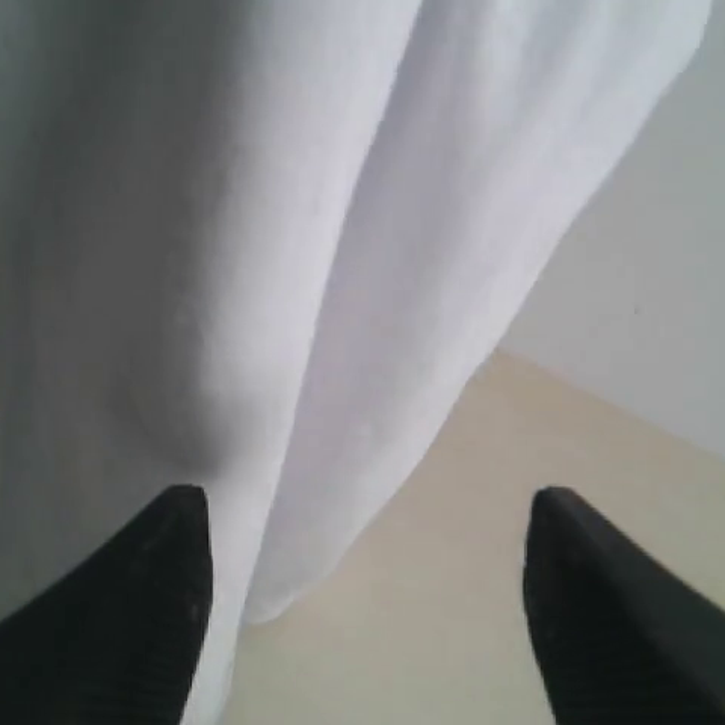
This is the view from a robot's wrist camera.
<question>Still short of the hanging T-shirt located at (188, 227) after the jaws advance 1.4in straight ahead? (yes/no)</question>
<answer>no</answer>
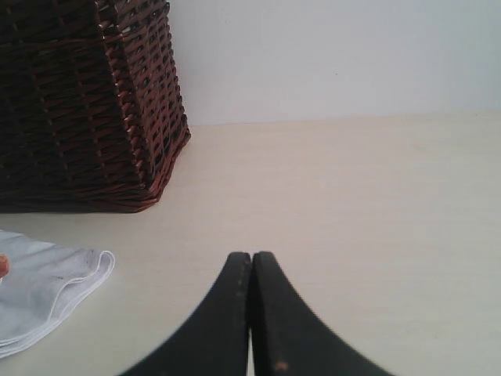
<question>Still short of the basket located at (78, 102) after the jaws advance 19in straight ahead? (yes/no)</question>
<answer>no</answer>
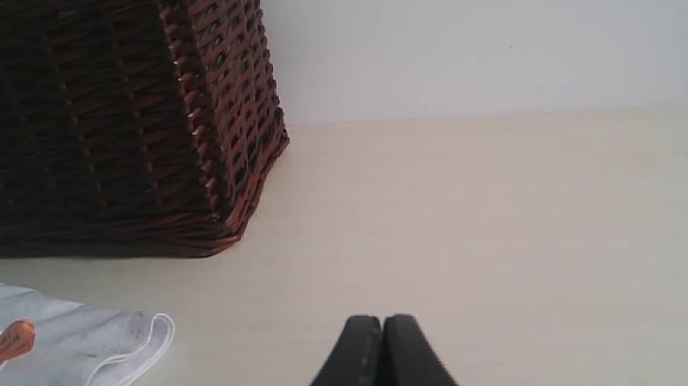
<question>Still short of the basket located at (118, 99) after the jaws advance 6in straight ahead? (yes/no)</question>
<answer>yes</answer>
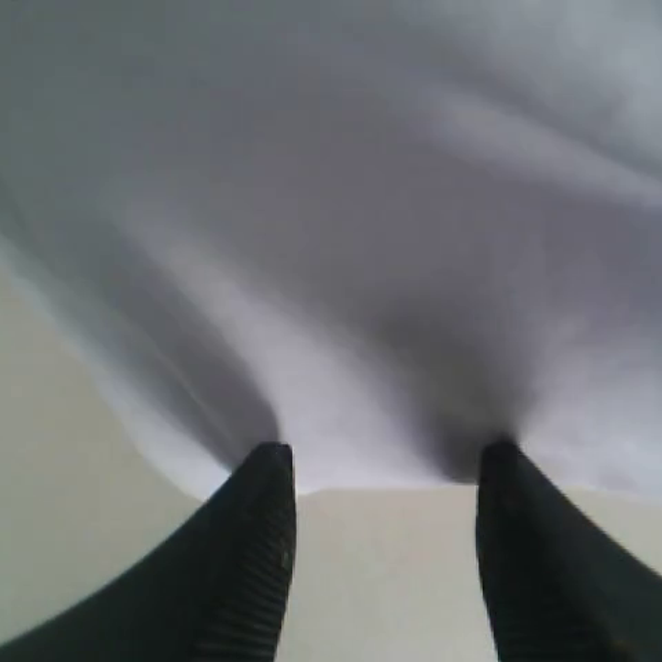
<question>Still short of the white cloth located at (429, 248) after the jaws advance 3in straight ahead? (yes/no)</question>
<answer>no</answer>
